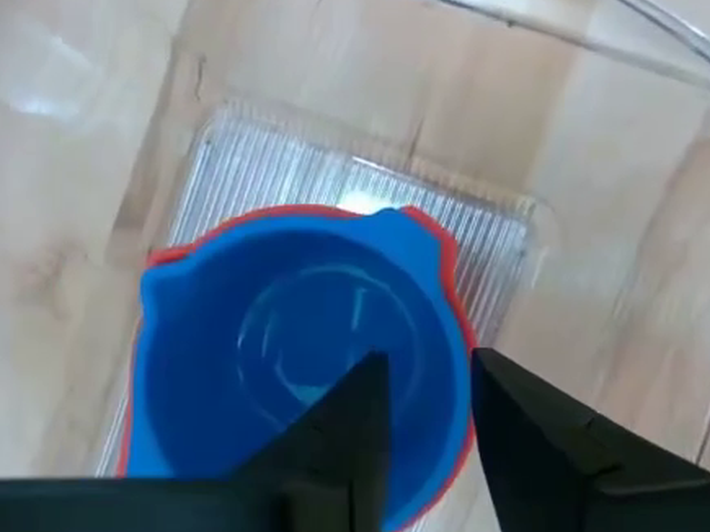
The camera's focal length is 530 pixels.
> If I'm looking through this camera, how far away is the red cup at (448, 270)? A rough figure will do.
12cm
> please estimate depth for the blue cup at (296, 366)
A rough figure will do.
17cm
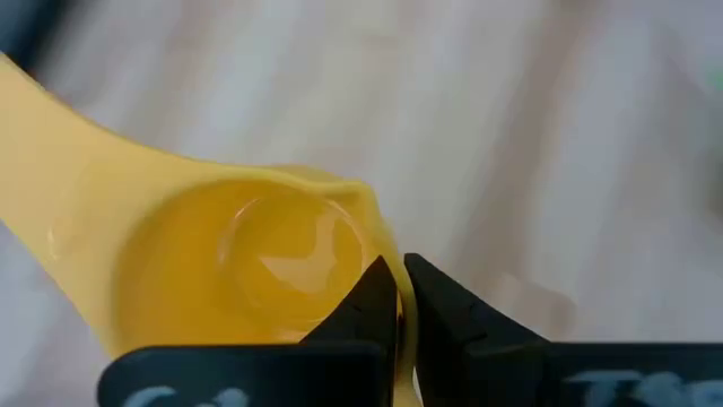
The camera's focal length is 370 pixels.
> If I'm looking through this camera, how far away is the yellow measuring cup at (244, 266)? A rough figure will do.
14cm
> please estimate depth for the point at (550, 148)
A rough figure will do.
24cm
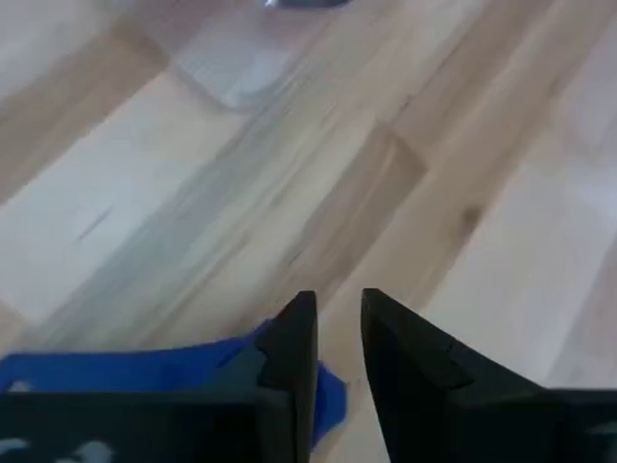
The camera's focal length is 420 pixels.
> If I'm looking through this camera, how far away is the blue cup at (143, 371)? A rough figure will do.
15cm
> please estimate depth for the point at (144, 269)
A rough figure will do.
18cm
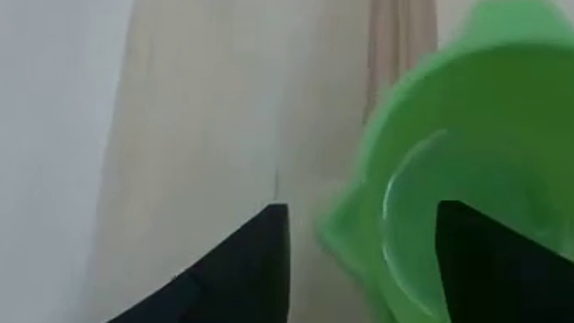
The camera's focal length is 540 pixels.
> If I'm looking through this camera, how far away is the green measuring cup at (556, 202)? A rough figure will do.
13cm
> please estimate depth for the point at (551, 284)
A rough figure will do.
7cm
